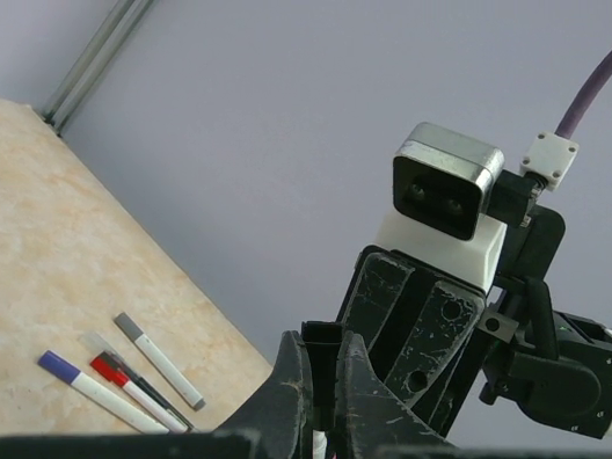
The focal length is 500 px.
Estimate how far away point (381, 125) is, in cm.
66.7
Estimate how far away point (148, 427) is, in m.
0.411
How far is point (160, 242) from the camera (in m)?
0.764
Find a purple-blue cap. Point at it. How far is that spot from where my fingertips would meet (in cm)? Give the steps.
Where the fingertips would meet: pixel (326, 343), depth ≈ 14.9 cm
Purple-blue cap: pixel (53, 364), depth ≈ 38.9 cm
Forward = object depth - fingertip depth = 38.9 - 14.9 = 24.0 cm
Right of the fingertips ≈ -21.3 cm
Down from the fingertips ≈ 4.8 cm
Distance = √(forward² + right² + down²) = √(24.0² + (-21.3)² + 4.8²) = 32.4 cm
